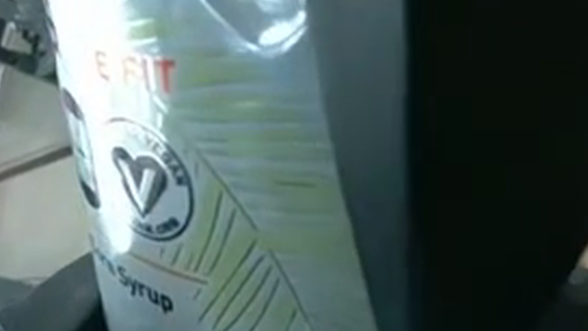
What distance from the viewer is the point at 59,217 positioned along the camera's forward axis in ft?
11.111

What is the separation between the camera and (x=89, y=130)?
71 mm

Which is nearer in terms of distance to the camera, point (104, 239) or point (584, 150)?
point (584, 150)

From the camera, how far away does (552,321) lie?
2.93 inches

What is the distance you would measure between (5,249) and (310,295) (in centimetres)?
409.5

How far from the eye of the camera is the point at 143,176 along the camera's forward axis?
0.068 metres

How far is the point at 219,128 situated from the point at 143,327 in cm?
2.6

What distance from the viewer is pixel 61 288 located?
0.272 ft

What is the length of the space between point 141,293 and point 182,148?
0.018 metres

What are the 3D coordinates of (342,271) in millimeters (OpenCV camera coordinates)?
(4, 10, 65)

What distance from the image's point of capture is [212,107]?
0.204 feet

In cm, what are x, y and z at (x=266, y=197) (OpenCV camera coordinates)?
(-0.3, 0.3, 6.4)

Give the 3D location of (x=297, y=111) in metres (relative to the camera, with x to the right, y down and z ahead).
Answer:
(0.000, -0.005, 0.060)

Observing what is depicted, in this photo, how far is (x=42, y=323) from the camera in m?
0.073

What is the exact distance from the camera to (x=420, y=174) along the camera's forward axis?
47 millimetres

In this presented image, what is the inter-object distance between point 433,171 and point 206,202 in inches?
1.02

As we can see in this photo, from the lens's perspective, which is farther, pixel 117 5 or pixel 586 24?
pixel 117 5

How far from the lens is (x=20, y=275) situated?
353.0 centimetres

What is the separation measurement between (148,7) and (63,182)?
3.603 meters
